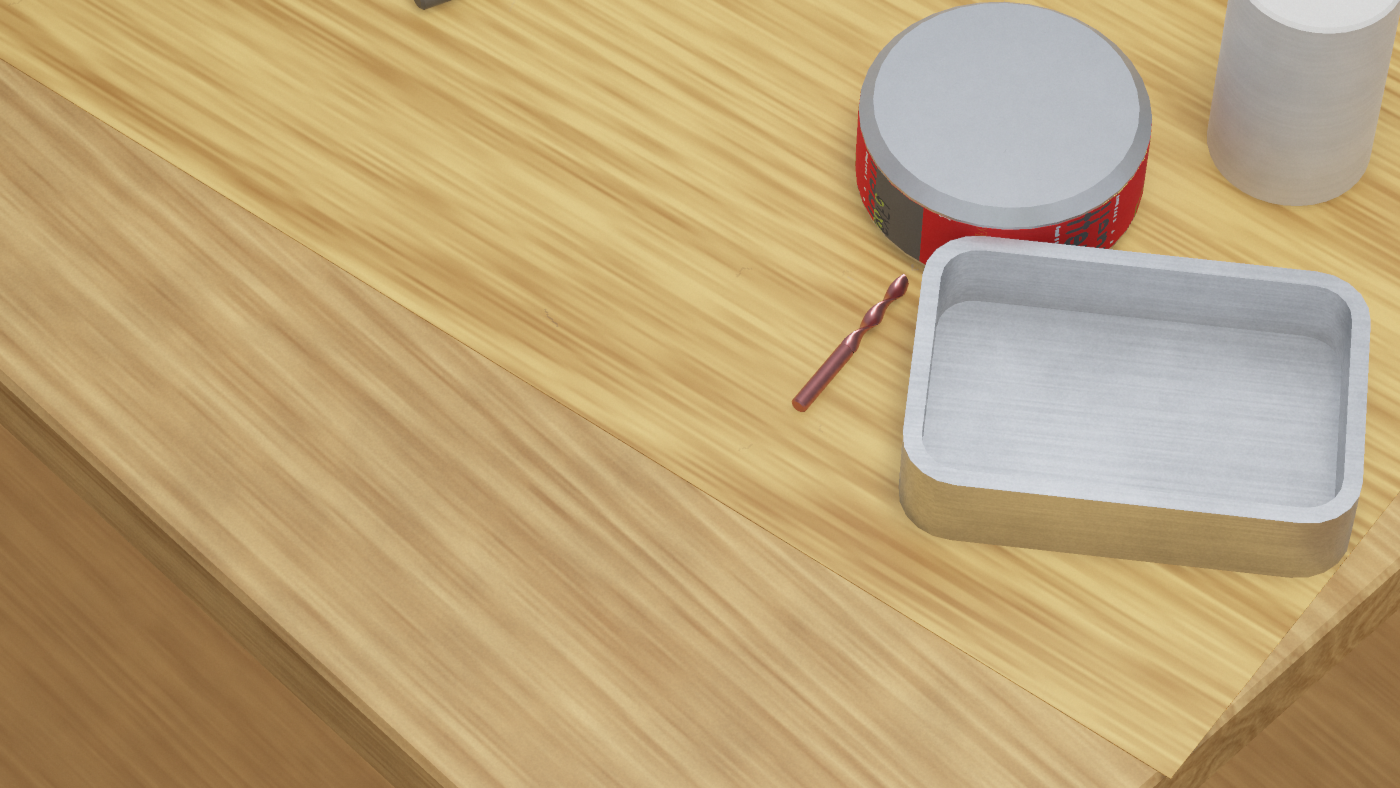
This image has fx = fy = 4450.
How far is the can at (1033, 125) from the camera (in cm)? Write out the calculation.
Actual size ≈ 8.6 cm
Endpoints: (856, 142), (1151, 115)
Size in pixels = sqrt((1151 - 856)^2 + (142 - 115)^2) = 296 px
Depth = focal length * actual size / size in pixels = 4450 * 8.6 / 296 = 129.3 cm
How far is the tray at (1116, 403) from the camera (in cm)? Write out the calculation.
Actual size ≈ 12.6 cm
Endpoints: (909, 380), (1364, 431)
Size in pixels = sqrt((1364 - 909)^2 + (431 - 380)^2) = 458 px
Depth = focal length * actual size / size in pixels = 4450 * 12.6 / 458 = 122.4 cm
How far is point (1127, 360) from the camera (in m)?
1.273
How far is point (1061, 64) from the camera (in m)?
1.296
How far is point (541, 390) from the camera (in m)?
1.269
